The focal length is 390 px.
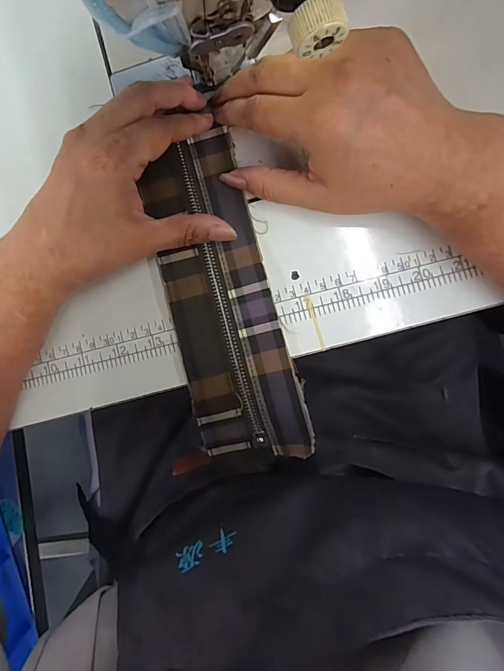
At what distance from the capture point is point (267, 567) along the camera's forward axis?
233 millimetres

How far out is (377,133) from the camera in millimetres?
195

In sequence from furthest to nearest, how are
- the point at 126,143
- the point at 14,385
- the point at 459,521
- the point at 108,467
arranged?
the point at 108,467 > the point at 459,521 > the point at 14,385 > the point at 126,143

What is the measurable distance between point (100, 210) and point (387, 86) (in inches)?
6.42

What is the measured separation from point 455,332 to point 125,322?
0.357m

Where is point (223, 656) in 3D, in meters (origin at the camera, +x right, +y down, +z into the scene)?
(-0.016, 0.142, 0.199)

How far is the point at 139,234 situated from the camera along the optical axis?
0.219 m

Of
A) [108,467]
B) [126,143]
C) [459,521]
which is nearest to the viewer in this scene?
[126,143]

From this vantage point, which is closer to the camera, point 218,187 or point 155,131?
point 155,131

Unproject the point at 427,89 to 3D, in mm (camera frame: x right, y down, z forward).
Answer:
(92, -132, 201)

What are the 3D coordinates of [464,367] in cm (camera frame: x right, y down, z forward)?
(22.2, 2.7, 45.9)

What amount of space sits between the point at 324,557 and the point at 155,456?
24.1cm

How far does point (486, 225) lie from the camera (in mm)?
215

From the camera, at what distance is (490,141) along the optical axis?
0.202 meters

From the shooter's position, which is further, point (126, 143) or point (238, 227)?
point (238, 227)

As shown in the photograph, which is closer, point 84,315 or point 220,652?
point 220,652

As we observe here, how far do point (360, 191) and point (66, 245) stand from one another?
0.551 ft

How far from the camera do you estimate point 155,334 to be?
25.7cm

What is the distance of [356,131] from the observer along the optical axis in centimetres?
19.0

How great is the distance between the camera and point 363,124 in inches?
7.48

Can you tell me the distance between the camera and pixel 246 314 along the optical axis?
253 mm

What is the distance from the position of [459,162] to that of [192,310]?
169mm

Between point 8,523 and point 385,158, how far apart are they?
623 millimetres
